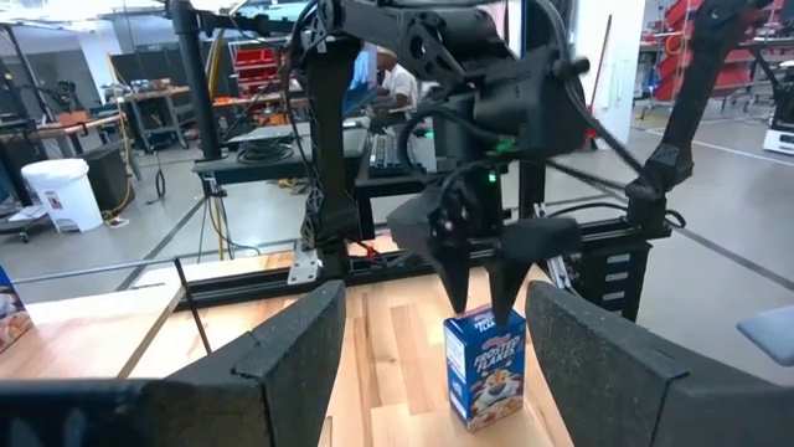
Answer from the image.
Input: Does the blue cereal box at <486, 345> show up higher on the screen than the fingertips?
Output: No.
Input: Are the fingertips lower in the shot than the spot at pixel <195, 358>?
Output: No.
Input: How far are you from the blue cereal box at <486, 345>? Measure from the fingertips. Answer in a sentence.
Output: The Euclidean distance from the gripper fingertips to the blue cereal box at <486, 345> is 29.9 centimeters.
